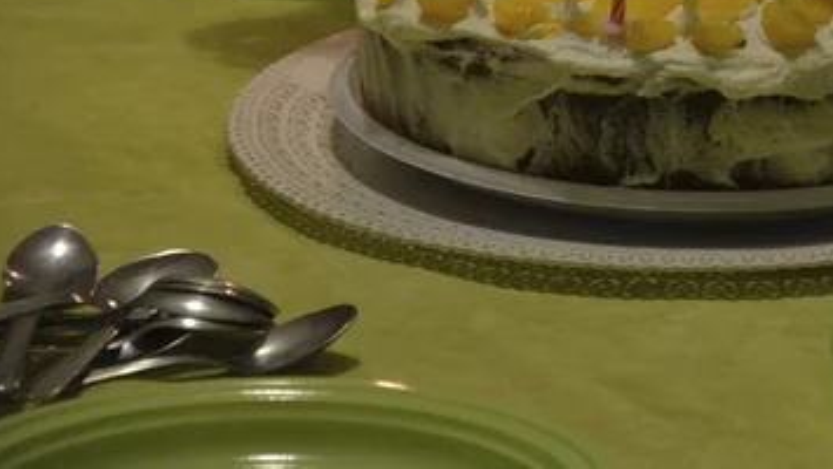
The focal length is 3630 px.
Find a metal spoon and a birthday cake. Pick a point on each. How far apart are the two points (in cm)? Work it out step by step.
Metal spoon: pixel (256, 355), depth ≈ 109.0 cm
Birthday cake: pixel (709, 12), depth ≈ 118.7 cm
Offset in the image plane ≈ 17.0 cm
Depth offset = 118.7 − 109.0 = 9.7 cm
Total distance = √(offset in the image plane² + depth offset²) = √(17.0² + 9.7²) = 19.6 cm
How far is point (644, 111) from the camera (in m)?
1.173
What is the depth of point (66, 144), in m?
1.277
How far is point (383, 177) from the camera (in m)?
1.229
